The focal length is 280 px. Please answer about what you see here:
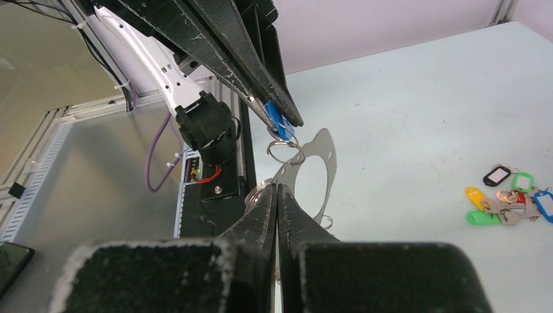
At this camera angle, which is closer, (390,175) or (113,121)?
(390,175)

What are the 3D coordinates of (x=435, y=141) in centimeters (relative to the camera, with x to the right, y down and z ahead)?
(28.8, -3.0, 51.2)

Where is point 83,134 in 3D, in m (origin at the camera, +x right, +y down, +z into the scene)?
(-0.511, -0.062, 0.728)

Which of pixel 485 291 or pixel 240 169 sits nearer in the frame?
pixel 485 291

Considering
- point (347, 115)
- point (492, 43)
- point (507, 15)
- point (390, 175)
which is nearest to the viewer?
point (390, 175)

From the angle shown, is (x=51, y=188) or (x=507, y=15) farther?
(x=507, y=15)

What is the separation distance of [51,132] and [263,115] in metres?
0.861

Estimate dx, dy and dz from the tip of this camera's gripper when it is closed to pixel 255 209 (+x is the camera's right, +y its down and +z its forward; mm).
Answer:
(-8, 2, -45)

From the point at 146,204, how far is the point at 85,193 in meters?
0.163

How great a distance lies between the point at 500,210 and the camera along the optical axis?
0.405 meters

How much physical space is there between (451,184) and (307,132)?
0.274m

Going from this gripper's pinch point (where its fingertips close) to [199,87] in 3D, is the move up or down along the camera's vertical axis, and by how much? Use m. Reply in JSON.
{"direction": "up", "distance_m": 0.133}

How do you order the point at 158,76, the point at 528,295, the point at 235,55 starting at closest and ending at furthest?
the point at 235,55, the point at 528,295, the point at 158,76

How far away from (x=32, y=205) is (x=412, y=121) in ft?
2.656

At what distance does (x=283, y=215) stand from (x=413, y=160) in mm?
461

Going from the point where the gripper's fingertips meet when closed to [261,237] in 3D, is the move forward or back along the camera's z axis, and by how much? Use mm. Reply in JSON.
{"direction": "back", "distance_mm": 71}

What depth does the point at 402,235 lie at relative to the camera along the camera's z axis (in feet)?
1.365

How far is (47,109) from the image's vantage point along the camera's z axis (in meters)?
0.834

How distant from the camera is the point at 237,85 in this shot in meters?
0.146

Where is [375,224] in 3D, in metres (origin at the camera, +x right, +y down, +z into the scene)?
(0.151, 0.104, 0.434)

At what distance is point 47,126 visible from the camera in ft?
2.546

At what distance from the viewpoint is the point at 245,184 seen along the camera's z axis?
52.4 cm

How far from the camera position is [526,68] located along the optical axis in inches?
23.16

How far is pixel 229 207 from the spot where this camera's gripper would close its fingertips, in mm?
362

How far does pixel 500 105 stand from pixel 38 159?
1045 mm

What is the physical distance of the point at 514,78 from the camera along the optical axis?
22.63 inches

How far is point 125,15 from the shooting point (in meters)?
0.145
